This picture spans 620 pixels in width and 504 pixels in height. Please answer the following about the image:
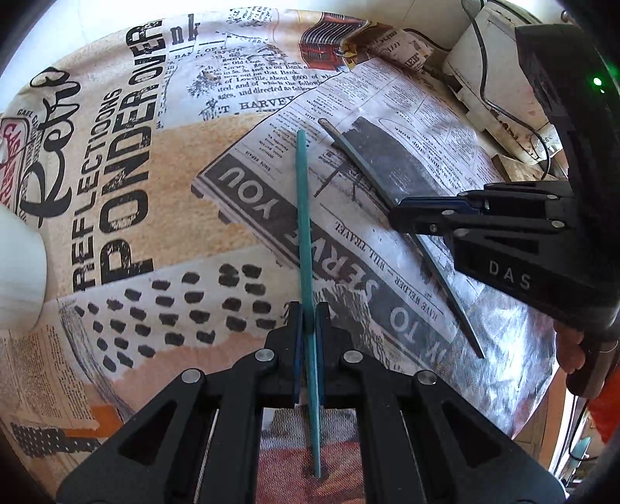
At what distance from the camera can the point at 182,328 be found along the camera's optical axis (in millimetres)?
111

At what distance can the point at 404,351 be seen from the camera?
0.134 metres

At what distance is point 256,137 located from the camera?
15.7cm

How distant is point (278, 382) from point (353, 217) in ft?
0.365

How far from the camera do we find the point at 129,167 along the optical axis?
12.8cm

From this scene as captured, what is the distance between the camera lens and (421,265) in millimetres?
156

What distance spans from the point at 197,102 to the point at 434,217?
20.0 cm

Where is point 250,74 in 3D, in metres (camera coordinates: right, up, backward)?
(-0.058, 0.169, -0.180)

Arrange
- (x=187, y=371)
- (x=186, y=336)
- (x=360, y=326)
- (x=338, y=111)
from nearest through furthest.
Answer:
1. (x=187, y=371)
2. (x=186, y=336)
3. (x=360, y=326)
4. (x=338, y=111)

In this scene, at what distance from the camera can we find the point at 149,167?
13.2 cm

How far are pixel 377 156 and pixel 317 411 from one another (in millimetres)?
182

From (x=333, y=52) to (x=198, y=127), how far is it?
212 mm

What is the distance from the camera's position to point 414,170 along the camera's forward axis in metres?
0.181

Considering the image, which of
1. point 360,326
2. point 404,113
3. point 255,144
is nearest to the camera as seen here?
point 360,326

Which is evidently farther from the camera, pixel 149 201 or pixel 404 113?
pixel 404 113

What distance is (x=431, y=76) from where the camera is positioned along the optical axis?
0.789 ft

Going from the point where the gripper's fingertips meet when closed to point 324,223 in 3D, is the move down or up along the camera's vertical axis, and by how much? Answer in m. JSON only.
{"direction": "up", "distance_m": 0.051}

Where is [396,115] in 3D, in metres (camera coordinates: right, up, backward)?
(0.087, 0.136, -0.202)

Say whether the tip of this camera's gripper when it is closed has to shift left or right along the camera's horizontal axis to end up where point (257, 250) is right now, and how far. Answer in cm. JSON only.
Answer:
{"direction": "left", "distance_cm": 3.0}

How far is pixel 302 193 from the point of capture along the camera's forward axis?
147mm

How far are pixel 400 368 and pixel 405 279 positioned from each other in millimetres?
59

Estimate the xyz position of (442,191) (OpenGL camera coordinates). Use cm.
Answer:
(11.8, 5.2, -18.5)

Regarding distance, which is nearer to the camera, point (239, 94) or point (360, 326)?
point (360, 326)

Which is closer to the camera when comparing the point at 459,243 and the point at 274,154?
the point at 459,243

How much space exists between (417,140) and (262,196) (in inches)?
6.25

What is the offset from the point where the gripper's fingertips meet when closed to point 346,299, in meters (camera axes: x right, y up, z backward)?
(0.021, 0.006, -0.006)

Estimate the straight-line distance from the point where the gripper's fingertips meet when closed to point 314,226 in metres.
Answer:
0.051
